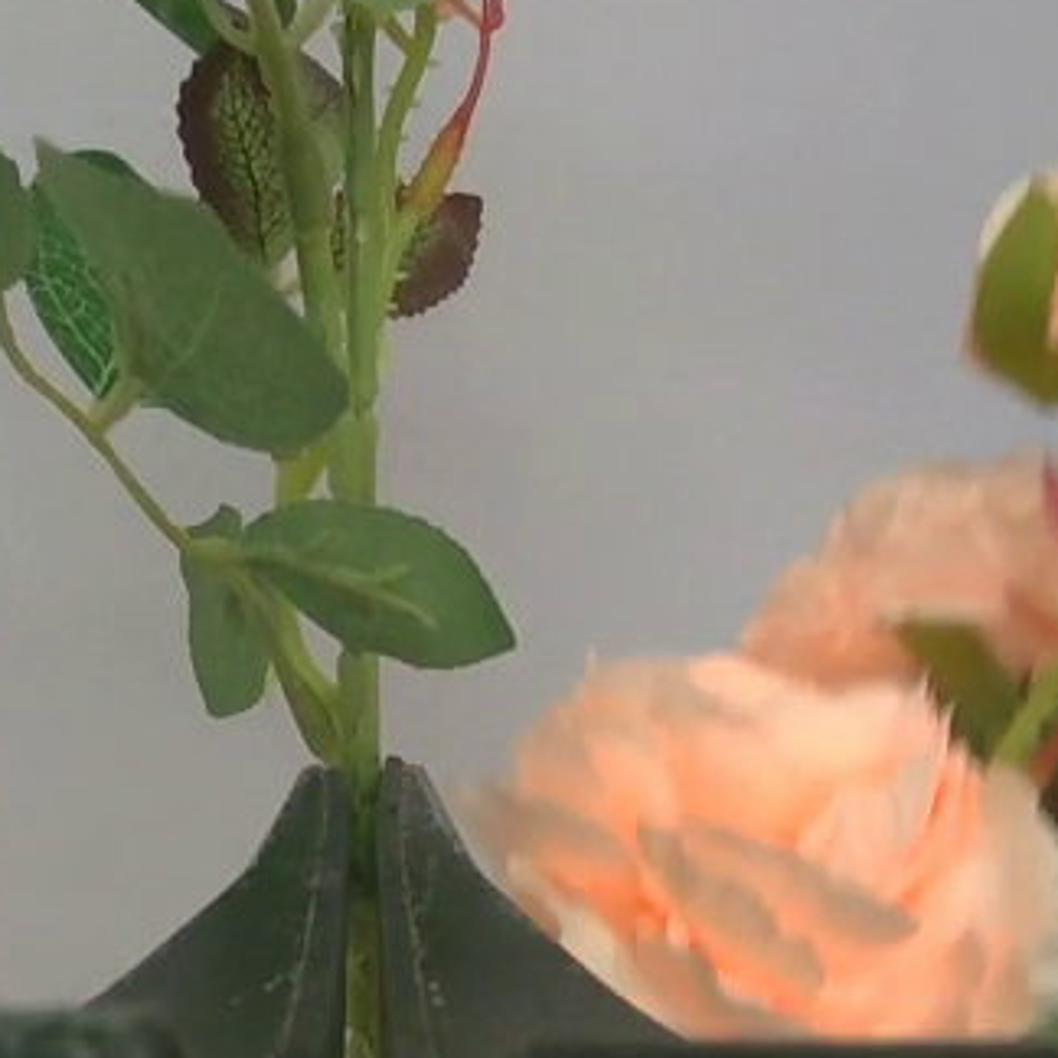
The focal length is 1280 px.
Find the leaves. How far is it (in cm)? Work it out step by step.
Location: (187, 305)
Endpoints: (119, 345), (238, 247)
Size in pixels = √((238 − 119)² + (345 − 247)²) = 154 px
True size ≈ 1.5 cm
Distance = focal length × true size / size in pixels = 1280 × 1.5 / 154 = 12.5 cm
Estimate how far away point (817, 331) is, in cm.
46.3
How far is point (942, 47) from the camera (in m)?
0.42
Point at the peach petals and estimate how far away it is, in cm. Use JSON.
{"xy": [772, 827], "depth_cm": 15.0}
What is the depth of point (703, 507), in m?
0.49
